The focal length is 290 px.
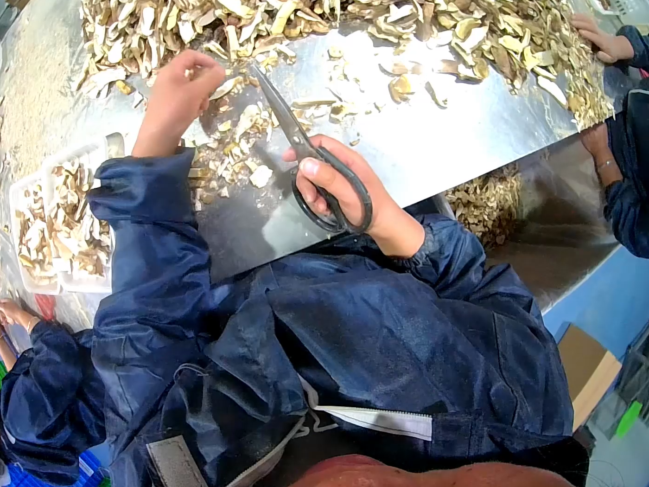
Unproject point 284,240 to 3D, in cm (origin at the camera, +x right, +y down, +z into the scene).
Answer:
(-5.2, -0.4, 37.2)

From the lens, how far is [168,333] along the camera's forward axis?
0.872 ft

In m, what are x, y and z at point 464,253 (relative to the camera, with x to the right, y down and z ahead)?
(0.183, 0.014, 0.340)

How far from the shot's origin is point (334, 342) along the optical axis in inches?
7.65

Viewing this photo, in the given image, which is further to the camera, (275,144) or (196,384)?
(275,144)

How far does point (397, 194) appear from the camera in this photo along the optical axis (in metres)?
0.36

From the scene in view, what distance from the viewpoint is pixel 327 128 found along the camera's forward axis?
0.34 m

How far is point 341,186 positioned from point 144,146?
0.20 m

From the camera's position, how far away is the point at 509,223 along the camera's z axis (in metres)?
0.87

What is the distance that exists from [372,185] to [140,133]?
0.24 m

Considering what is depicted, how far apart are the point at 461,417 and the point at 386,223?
21.5 cm

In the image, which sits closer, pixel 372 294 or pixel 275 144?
pixel 372 294

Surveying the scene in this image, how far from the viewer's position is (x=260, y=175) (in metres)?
0.35

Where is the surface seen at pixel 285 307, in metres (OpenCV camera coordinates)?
(-0.030, 0.051, 0.222)

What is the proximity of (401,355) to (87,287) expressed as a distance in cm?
54.1

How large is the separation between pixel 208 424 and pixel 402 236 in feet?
0.88

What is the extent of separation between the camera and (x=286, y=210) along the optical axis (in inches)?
14.26

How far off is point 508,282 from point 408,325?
0.680ft

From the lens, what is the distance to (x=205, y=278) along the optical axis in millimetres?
318

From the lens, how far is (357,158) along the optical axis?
0.29m
